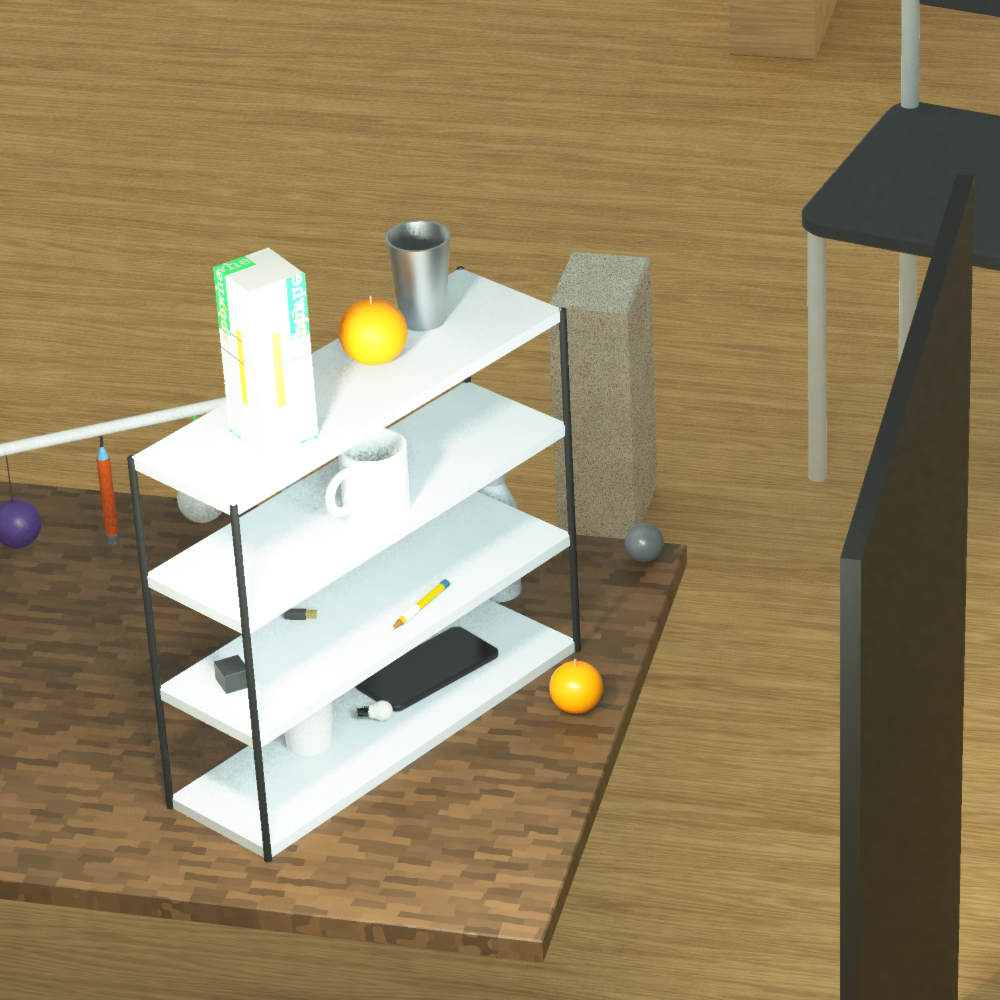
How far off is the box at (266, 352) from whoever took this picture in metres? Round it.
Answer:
Around 4.0 m
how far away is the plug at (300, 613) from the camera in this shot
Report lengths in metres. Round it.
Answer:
Around 4.3 m
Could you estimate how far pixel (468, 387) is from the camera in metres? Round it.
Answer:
Around 4.5 m
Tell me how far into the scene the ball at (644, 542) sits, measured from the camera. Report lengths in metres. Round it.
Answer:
Around 4.7 m
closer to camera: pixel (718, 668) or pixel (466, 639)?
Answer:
Pixel (466, 639)
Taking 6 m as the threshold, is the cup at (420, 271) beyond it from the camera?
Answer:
Nope
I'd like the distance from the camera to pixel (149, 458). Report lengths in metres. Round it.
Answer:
Around 4.1 m
